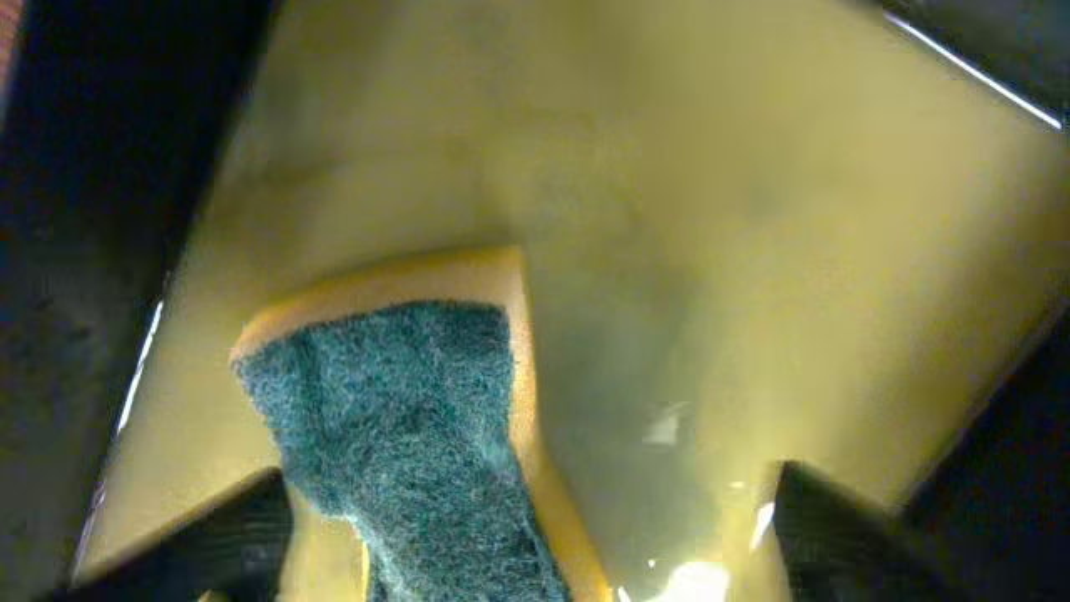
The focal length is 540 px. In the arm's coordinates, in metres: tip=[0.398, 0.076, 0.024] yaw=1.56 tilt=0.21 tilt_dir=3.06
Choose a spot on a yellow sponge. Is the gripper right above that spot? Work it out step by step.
Yellow sponge: at (410, 417)
Going straight down, the gripper lands at: (533, 478)
Gap right in the picture ≈ -0.021 m
Gap up in the picture ≈ 0.015 m
Picture right, in the arm's axes = (cos(yaw), sin(yaw)) = (cos(1.56), sin(1.56)) = (0.011, 1.000)
Picture up, in the arm's axes = (-sin(yaw), cos(yaw)) = (-1.000, 0.011)
Move = gap right × picture right + gap up × picture up = -0.021 × (0.011, 1.000) + 0.015 × (-1.000, 0.011) = (-0.015, -0.021) m
New position = tip + move = (0.398, 0.076) + (-0.015, -0.021) = (0.383, 0.055) m
Length of the move = √((-0.015)² + (-0.021)²) = 0.026 m
Lined up (within 0.02 m)? 0.026 ≥ 0.02, so no
